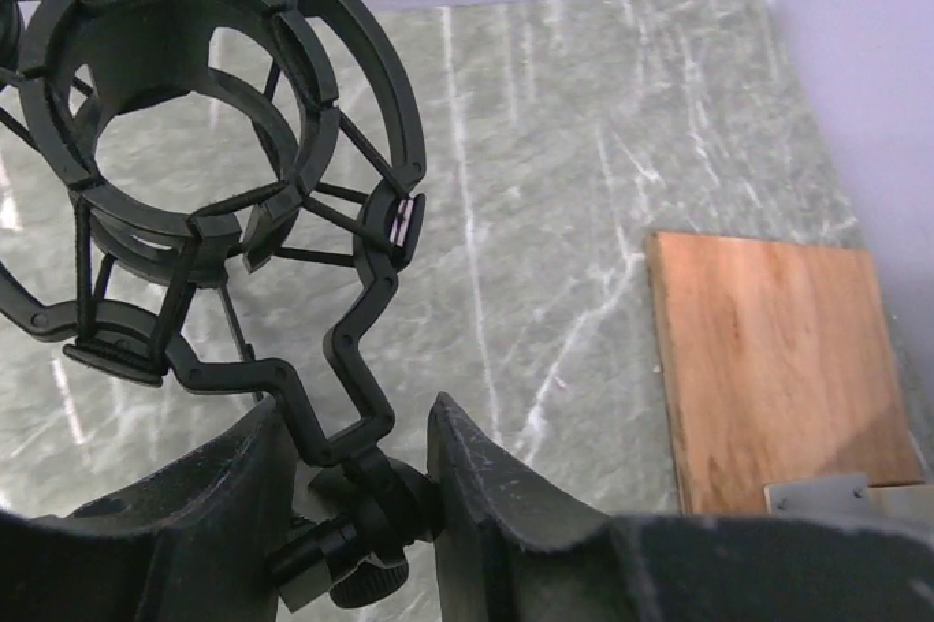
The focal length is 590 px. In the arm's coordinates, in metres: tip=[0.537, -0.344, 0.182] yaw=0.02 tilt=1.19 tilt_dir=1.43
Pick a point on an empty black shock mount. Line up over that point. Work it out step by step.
Empty black shock mount: at (167, 178)
Where the gripper would land: (259, 446)
Error right in the image ≈ -0.057 m
Error up in the image ≈ 0.132 m
Image right, in the arm's axes = (cos(yaw), sin(yaw)) = (cos(0.02), sin(0.02)) = (1.000, 0.020)
Image up, in the arm's axes = (-sin(yaw), cos(yaw)) = (-0.020, 1.000)
Move = error right × image right + error up × image up = -0.057 × (1.000, 0.020) + 0.132 × (-0.020, 1.000) = (-0.060, 0.131) m
Goal = tip + move = (0.537, -0.344) + (-0.060, 0.131) = (0.477, -0.213) m
Distance to move = √((-0.060)² + 0.131²) = 0.144 m
Already lined up (within 0.02 m)? 0.144 ≥ 0.02, so no
